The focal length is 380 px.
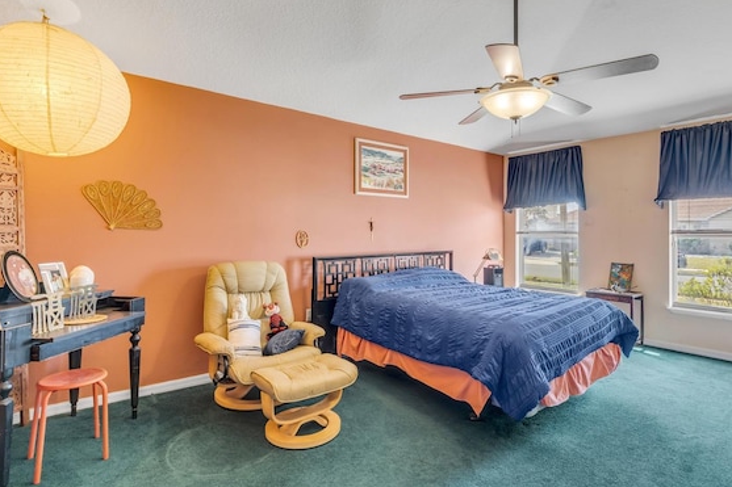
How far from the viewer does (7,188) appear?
2621 millimetres

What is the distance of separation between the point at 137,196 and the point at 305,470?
241 centimetres

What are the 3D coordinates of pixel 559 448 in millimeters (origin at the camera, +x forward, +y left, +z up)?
(2254, -1181, -1246)

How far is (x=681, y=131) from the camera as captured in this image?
3.91 metres

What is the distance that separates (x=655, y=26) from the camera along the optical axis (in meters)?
2.44

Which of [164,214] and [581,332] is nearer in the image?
[581,332]

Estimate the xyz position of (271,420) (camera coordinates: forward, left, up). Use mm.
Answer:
(2504, 605, -1148)

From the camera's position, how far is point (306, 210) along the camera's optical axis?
12.8 ft

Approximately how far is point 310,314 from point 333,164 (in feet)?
5.27

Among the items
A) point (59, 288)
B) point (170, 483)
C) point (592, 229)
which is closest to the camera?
point (170, 483)

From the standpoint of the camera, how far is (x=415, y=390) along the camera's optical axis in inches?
124

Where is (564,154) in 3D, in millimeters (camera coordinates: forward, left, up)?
(4920, -2705, 1216)

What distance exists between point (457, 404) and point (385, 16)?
2830 millimetres

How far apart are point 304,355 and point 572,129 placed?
404 cm

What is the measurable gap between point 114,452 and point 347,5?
3.07 meters

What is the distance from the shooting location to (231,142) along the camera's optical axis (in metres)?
3.47

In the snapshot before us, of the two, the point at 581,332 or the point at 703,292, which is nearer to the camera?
the point at 581,332

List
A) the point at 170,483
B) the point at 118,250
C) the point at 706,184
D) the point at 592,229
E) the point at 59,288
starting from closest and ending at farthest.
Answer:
the point at 170,483
the point at 59,288
the point at 118,250
the point at 706,184
the point at 592,229

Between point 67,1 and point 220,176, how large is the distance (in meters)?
1.48

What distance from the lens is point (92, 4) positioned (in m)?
2.30

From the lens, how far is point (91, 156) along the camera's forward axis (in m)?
2.92

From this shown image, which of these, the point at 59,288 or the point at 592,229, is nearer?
the point at 59,288

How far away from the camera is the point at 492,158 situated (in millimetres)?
5619
